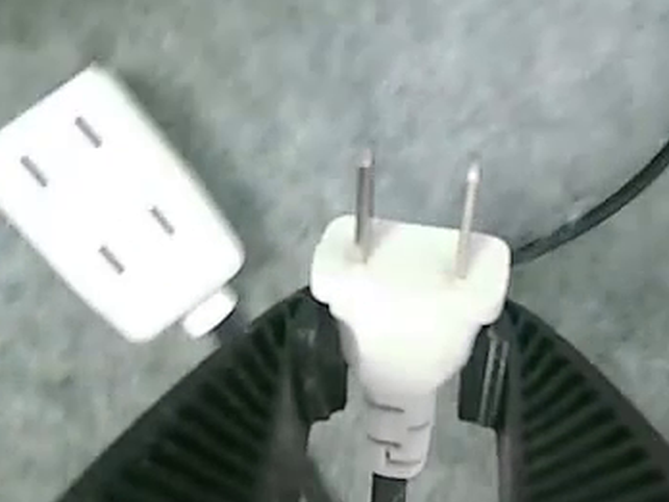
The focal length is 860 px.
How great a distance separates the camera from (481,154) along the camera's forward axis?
201 mm

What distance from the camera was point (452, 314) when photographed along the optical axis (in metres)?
0.125

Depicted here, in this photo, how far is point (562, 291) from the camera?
21.0 cm

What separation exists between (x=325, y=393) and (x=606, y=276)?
111 millimetres

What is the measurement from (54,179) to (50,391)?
0.162ft

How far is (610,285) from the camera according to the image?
8.31 inches

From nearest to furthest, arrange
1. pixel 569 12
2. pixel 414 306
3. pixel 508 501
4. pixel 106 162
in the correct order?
pixel 508 501 < pixel 414 306 < pixel 106 162 < pixel 569 12

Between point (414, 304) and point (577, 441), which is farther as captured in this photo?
point (414, 304)

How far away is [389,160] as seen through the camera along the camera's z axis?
0.198 metres

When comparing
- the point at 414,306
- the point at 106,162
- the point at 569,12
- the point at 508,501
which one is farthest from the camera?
the point at 569,12

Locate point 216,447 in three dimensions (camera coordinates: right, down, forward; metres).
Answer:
(-0.013, 0.022, 0.101)

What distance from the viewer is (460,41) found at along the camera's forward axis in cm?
19.6

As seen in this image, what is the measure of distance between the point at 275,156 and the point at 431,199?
0.122 feet

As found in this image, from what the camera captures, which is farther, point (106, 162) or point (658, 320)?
point (658, 320)

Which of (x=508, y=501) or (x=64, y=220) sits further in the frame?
(x=64, y=220)

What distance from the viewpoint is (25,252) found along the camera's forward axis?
192 mm

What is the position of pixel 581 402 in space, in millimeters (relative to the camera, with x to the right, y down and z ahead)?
(31, 19, 106)

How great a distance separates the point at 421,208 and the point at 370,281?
0.077 metres

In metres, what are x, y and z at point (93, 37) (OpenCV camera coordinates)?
(-0.050, -0.045, 0.186)

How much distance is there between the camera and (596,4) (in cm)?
19.9

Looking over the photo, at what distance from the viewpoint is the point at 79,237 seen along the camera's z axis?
0.582ft

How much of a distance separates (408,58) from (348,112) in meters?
0.019

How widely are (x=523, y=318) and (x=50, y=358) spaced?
0.369 ft
